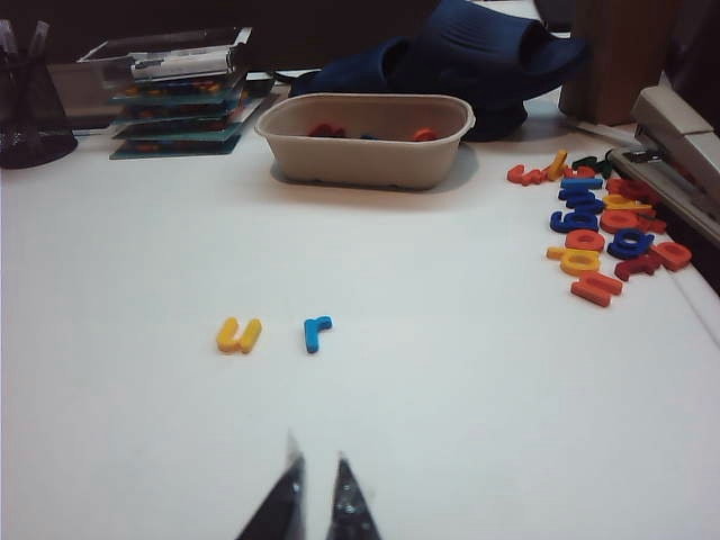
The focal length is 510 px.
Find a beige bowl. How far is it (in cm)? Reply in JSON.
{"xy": [362, 141], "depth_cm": 40.7}
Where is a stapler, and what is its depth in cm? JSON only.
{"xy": [675, 141], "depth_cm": 37.5}
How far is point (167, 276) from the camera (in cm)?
35.9
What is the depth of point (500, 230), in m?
0.38
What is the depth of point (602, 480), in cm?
21.7
